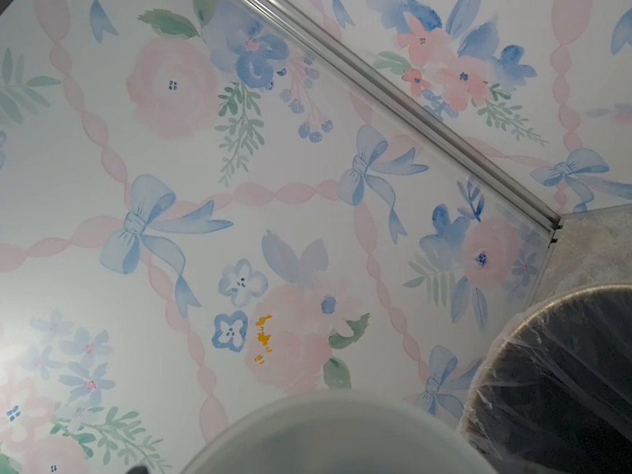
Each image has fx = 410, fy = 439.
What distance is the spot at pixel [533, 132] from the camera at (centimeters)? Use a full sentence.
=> Measured from the camera, the spot at pixel [533, 132] is 65.2 cm away.
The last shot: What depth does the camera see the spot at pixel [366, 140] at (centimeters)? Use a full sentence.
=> The spot at pixel [366, 140] is at a depth of 75.3 cm.
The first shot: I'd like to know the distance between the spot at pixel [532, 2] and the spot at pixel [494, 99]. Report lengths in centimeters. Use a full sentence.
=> The straight-line distance between the spot at pixel [532, 2] and the spot at pixel [494, 99] is 17.2 cm.
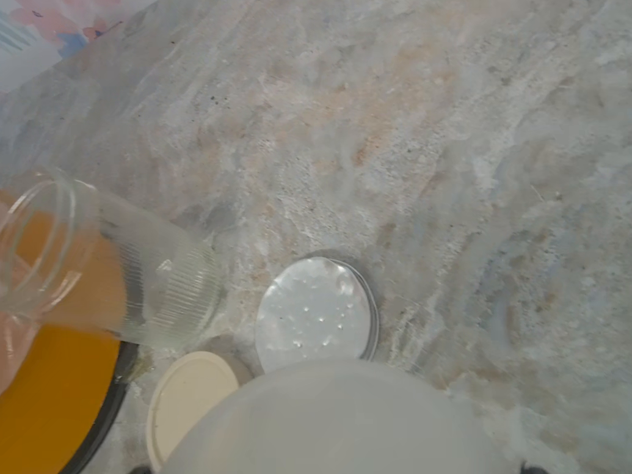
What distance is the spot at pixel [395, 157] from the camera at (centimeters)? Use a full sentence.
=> The spot at pixel [395, 157] appears at a camera distance of 28.0 cm.
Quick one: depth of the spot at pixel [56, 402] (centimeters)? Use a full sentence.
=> The camera sees the spot at pixel [56, 402] at a depth of 28.9 cm.
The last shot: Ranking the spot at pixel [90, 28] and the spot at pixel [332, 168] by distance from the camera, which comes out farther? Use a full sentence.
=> Looking at the spot at pixel [90, 28] and the spot at pixel [332, 168], the one further back is the spot at pixel [90, 28].
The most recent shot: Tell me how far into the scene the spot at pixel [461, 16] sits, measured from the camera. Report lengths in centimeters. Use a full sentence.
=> The camera is separated from the spot at pixel [461, 16] by 29.3 cm.
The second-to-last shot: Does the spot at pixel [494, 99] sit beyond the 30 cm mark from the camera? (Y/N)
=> Y
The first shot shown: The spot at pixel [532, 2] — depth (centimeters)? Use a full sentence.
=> From the lens, the spot at pixel [532, 2] is about 47.9 cm away.
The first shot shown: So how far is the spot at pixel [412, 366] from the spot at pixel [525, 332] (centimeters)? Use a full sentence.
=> A string stretched from the spot at pixel [412, 366] to the spot at pixel [525, 332] would measure 41.1 cm.
